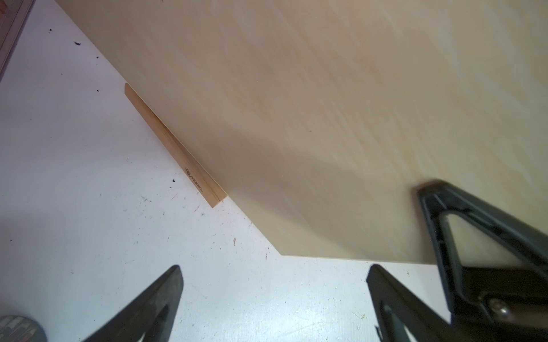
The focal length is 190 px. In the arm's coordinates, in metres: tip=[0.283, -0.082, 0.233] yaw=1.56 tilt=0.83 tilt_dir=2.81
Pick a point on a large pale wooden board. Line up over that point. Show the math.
Large pale wooden board: at (326, 103)
Going straight down, the gripper lands at: (228, 247)
Gap right in the image: about 0.025 m
Gap up in the image: about 0.085 m
Image right, in the arm's axes = (cos(yaw), sin(yaw)) = (cos(1.56), sin(1.56)) = (0.011, 1.000)
Image up, in the arm's axes = (-sin(yaw), cos(yaw)) = (-1.000, 0.011)
Move = gap right * image right + gap up * image up = 0.025 * (0.011, 1.000) + 0.085 * (-1.000, 0.011) = (-0.085, 0.026) m
Target = tip + move = (0.283, -0.082) + (-0.085, 0.026) = (0.198, -0.056) m
Length of the move = sqrt((-0.085)^2 + 0.026^2) = 0.089 m
Lined up already (within 0.02 m)? 0.089 >= 0.02, so no
